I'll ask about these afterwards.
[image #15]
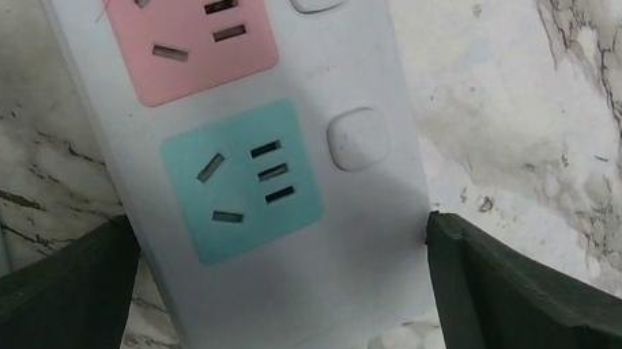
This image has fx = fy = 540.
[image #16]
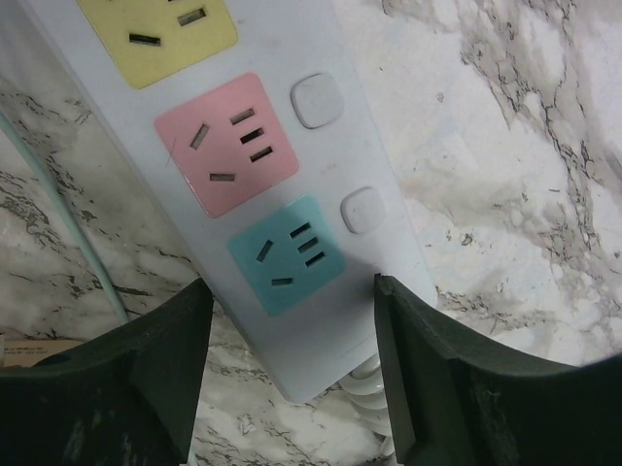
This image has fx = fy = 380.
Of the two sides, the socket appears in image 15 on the left.
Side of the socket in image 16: left.
